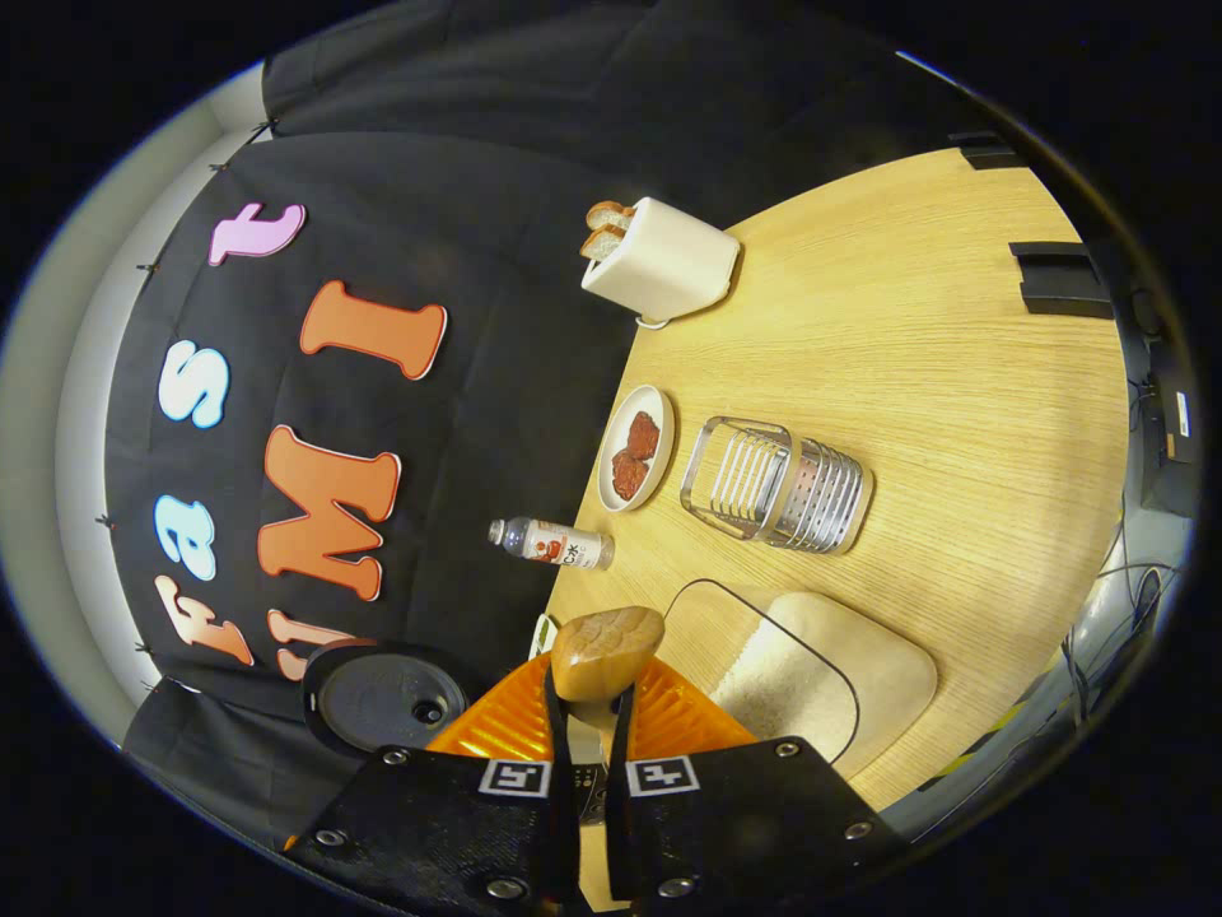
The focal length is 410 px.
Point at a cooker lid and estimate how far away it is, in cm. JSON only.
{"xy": [383, 701], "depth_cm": 38.5}
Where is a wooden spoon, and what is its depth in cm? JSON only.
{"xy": [606, 650], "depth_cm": 9.8}
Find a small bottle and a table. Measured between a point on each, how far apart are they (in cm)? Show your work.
Small bottle: at (549, 544), depth ~ 56.9 cm
Table: at (913, 333), depth ~ 20.9 cm
Offset in the image plane ~ 37.3 cm
Depth offset = 56.9 - 20.9 = 36.0 cm
Straight-line distance = sqrt(offset in the image plane**2 + depth offset**2) = sqrt(37.3**2 + 36.0**2) = 51.8 cm
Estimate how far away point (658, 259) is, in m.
0.41
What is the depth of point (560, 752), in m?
0.07
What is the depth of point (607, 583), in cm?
62.2
